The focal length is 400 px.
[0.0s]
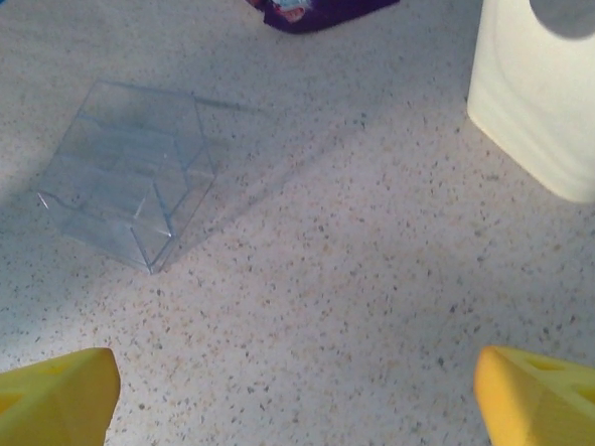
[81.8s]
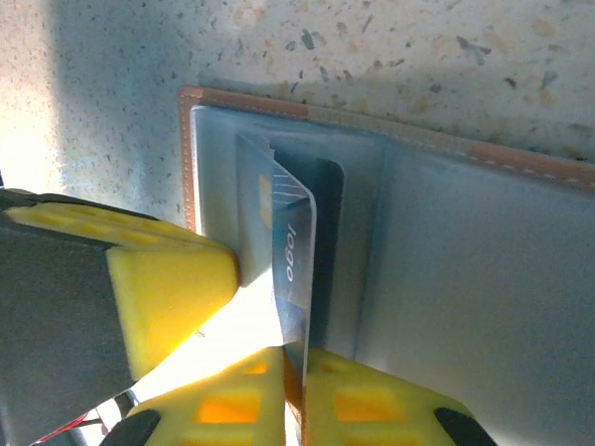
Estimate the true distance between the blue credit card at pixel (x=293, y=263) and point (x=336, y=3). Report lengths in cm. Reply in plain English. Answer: Looks like 5.8 cm.
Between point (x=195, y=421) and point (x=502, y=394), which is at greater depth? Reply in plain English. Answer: Point (x=502, y=394).
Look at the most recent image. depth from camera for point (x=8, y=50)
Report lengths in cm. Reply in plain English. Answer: Point (x=8, y=50) sits about 30.8 cm away.
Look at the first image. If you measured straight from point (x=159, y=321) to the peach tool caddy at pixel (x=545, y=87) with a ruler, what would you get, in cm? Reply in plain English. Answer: About 27.2 cm apart.
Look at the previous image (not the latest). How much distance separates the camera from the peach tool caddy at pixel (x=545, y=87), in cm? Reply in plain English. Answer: I'd estimate 21.1 cm.
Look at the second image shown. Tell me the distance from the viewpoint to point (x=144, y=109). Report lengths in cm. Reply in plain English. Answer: Maybe 16.6 cm.
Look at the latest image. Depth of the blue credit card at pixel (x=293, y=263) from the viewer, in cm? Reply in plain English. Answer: Maybe 8.5 cm.
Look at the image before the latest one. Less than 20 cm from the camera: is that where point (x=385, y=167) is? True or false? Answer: False.
